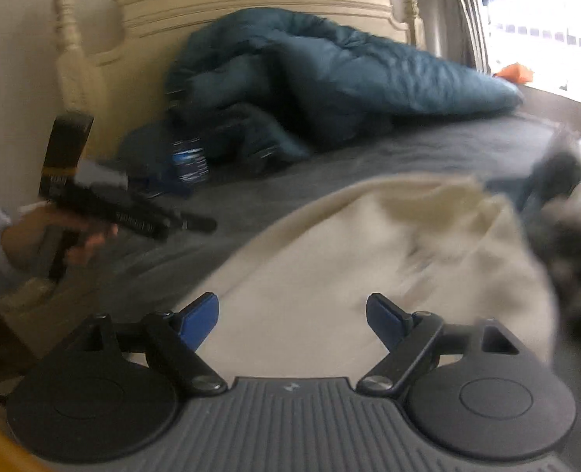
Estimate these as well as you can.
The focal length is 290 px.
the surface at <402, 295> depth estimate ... 27.7 centimeters
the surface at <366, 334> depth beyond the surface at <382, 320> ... 13.2 centimeters
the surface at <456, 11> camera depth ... 121.9 centimeters
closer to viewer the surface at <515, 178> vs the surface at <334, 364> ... The surface at <334, 364>
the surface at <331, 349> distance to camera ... 23.6 centimeters
